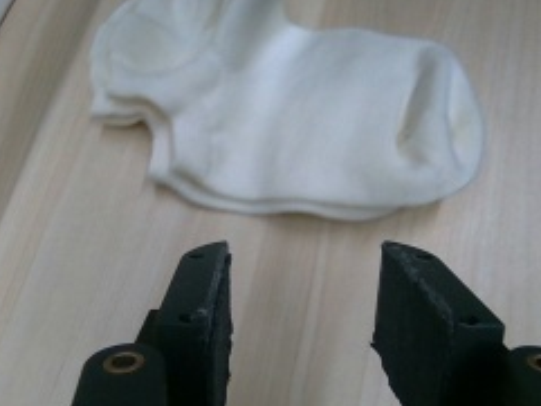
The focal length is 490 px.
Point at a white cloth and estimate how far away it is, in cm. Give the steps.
Position in the image: (306, 120)
Endpoints: (92, 84), (477, 111)
Span in the image = sqrt((477 - 92)**2 + (111 - 84)**2) = 386 px
Actual span ~ 16.1 cm
Distance from the camera = focal length * actual span / span in the image = 490 * 16.1 / 386 = 20.4 cm
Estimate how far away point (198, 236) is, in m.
0.185
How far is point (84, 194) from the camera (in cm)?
19.1
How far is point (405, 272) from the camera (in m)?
0.091
